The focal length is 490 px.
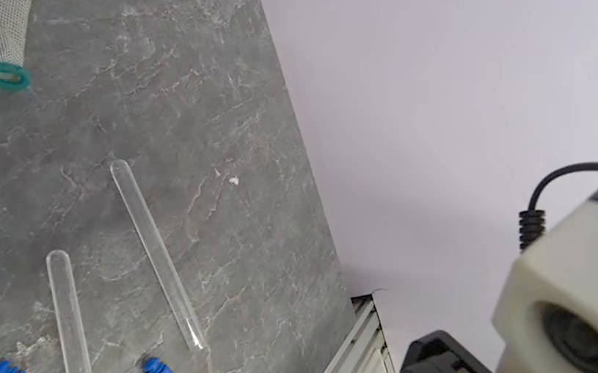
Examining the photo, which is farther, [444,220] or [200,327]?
[444,220]

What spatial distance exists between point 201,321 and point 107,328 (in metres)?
0.096

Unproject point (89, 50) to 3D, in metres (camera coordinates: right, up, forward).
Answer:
(-0.155, 0.090, 0.377)

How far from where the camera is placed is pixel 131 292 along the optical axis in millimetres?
346

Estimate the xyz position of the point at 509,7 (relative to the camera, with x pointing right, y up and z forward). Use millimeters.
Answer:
(228, 175, 595)

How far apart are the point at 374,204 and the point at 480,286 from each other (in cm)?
17.7

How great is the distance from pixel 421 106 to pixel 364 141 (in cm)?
8.1

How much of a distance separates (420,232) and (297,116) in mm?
221

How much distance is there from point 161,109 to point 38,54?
11.1cm

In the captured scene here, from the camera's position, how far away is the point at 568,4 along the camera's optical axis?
1.894ft

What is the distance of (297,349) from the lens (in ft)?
1.720

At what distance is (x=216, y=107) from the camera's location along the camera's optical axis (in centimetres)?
50.7

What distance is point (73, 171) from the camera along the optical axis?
0.333 m

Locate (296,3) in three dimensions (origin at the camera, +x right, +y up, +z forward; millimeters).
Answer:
(-6, 207, 667)

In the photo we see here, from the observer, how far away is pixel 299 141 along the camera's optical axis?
655 mm

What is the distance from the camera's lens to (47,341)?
0.916 ft

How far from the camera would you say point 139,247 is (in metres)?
0.365

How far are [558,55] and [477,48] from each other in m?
0.084

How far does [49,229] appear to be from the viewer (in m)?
0.303
